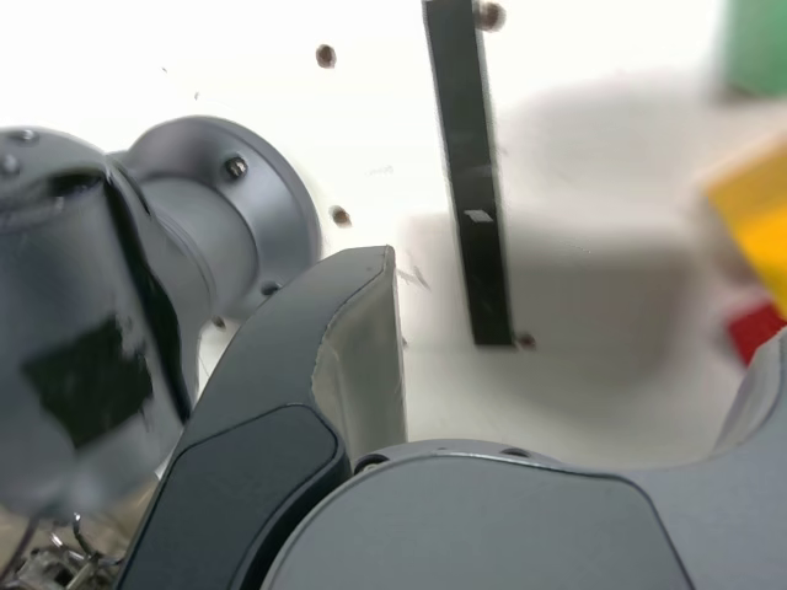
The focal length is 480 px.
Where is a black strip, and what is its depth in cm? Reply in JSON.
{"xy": [474, 184], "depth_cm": 19.5}
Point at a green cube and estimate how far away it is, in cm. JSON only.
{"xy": [756, 43], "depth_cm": 14.6}
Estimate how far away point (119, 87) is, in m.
0.22
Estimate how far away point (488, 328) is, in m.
0.23
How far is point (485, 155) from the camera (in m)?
0.19
